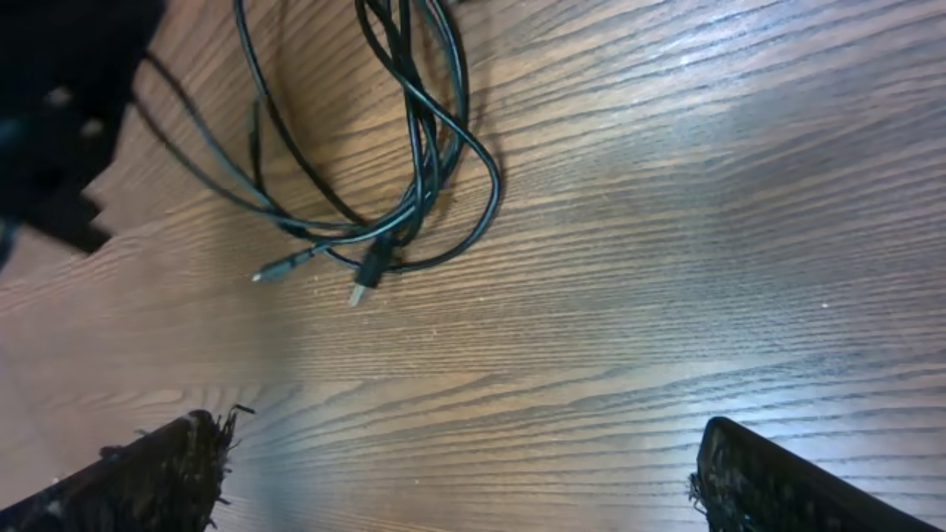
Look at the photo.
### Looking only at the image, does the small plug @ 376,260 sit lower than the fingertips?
no

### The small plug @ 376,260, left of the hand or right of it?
left

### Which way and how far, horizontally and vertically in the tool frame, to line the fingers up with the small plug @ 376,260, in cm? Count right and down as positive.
(-5.7, 4.8)

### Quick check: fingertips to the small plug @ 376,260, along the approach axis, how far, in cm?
19.2

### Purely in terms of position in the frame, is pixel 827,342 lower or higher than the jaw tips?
higher

